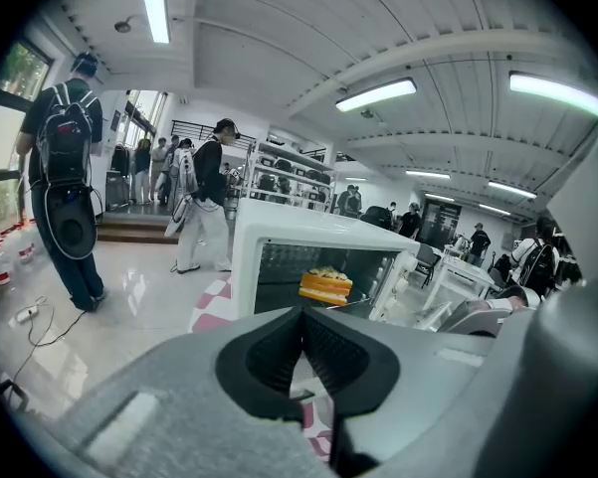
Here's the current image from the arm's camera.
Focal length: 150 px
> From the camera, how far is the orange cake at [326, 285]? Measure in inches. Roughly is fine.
13 inches
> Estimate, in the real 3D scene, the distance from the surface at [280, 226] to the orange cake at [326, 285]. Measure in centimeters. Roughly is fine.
21 centimeters
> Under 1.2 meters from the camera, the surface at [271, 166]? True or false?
False
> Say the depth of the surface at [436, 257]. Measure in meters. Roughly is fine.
2.14 meters
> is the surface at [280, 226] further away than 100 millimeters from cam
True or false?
True
